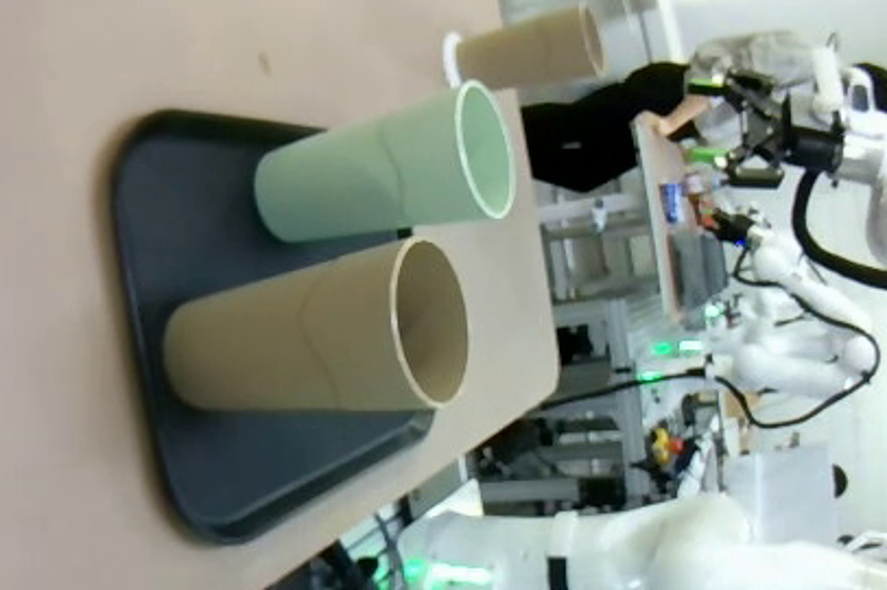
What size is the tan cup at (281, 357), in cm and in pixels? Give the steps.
Physical size ≈ 16.8 cm
Edge pixels: (174, 385), (464, 312)
Apparent size = sqrt((464 - 174)^2 + (385 - 312)^2) = 299 px
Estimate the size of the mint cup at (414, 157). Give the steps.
Physical size ≈ 17.1 cm
Edge pixels: (255, 177), (509, 146)
Apparent size = sqrt((509 - 255)^2 + (177 - 146)^2) = 256 px
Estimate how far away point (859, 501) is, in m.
4.564
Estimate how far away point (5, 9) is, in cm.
33.4
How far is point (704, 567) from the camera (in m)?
0.819
